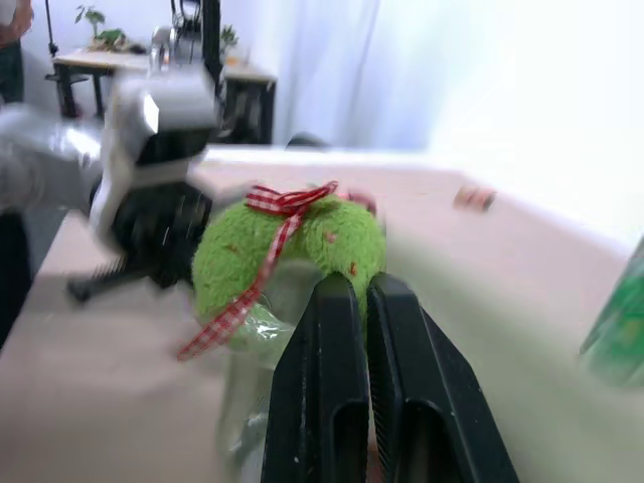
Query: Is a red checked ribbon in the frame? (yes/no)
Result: yes
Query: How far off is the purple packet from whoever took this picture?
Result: I don't see a purple packet.
